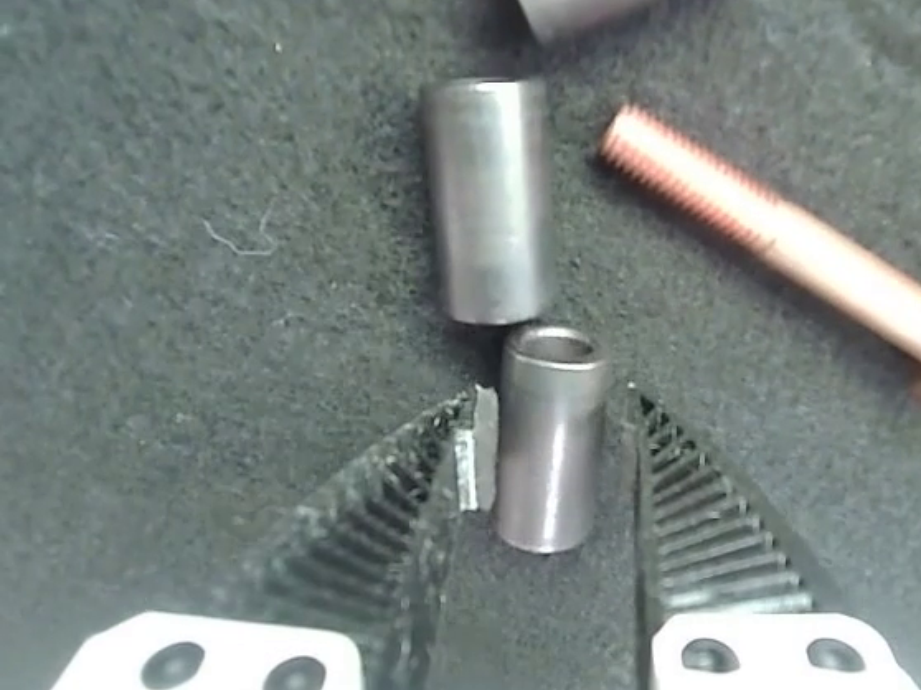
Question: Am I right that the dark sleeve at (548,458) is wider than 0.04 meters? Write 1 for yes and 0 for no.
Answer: 0

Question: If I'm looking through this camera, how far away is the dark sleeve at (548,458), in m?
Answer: approximately 0.118 meters

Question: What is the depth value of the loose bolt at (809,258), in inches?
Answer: approximately 4.7 inches

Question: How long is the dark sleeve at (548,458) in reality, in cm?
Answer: approximately 3.8 centimeters

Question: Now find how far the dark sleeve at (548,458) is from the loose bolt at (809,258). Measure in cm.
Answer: approximately 5.2 centimeters

